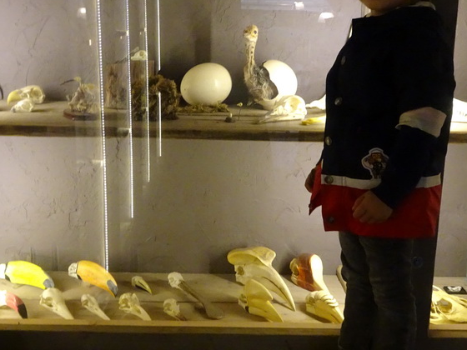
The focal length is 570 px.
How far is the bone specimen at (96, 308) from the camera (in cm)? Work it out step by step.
Edge pixels: (80, 297), (110, 319)
True span ≈ 9.6 cm
Apparent span = √((110 − 80)² + (319 − 297)²) = 37 px
Distance = focal length × true span / apparent span = 570 × 9.6 / 37 = 147.9 cm
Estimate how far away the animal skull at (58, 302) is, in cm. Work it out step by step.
Edge pixels: (39, 298), (73, 317)
True span ≈ 10.2 cm
Apparent span = √((73 − 39)² + (317 − 298)²) = 39 px
Distance = focal length × true span / apparent span = 570 × 10.2 / 39 = 149.1 cm
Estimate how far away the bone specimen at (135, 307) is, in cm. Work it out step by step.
Edge pixels: (127, 292), (145, 321)
True span ≈ 8.7 cm
Apparent span = √((145 − 127)² + (321 − 292)²) = 34 px
Distance = focal length × true span / apparent span = 570 × 8.7 / 34 = 145.9 cm
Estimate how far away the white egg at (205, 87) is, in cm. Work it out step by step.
Edge pixels: (180, 85), (232, 85)
True span ≈ 13.3 cm
Apparent span = 232 − 180 = 52 px
Distance = focal length × true span / apparent span = 570 × 13.3 / 52 = 145.8 cm
